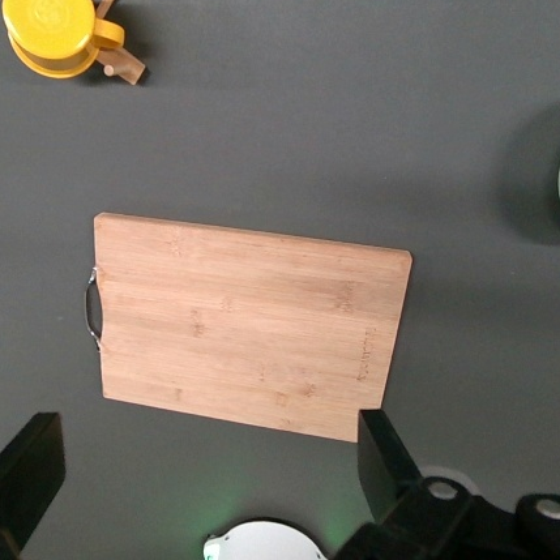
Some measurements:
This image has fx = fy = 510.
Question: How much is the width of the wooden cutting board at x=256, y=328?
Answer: That'd be about 323 millimeters.

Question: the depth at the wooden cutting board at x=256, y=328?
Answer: The camera is 551 millimeters from the wooden cutting board at x=256, y=328.

